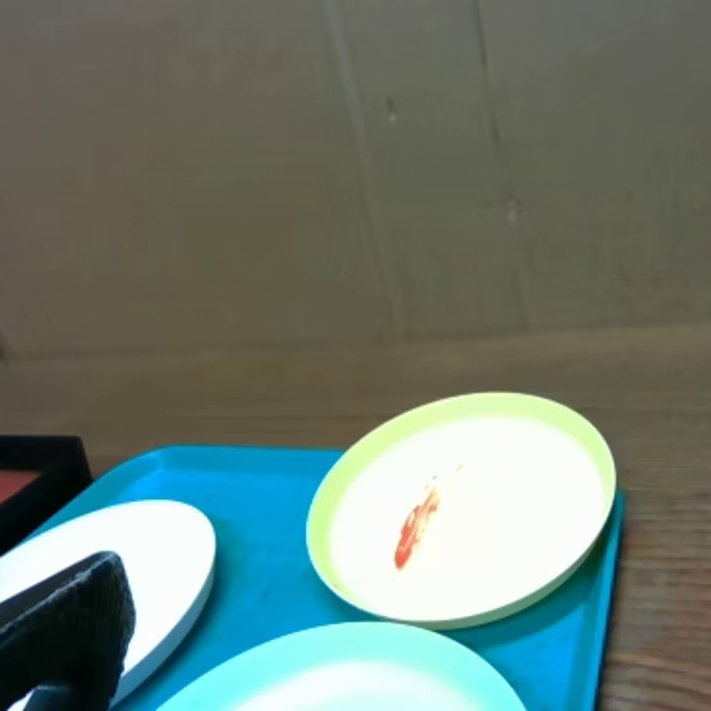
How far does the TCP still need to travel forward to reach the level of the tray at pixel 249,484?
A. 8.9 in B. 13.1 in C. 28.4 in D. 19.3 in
B.
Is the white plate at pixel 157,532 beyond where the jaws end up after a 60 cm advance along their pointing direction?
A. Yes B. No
B.
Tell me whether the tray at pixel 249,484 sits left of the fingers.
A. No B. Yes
B.
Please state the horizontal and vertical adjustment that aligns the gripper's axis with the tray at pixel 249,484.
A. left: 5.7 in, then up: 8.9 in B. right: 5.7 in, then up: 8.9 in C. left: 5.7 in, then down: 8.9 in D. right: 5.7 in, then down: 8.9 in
C.
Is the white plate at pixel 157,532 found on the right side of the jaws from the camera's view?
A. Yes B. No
B.
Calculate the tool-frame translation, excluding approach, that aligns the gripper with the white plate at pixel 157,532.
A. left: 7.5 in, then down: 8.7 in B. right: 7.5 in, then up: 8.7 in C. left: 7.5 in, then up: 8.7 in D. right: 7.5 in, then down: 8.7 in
A.
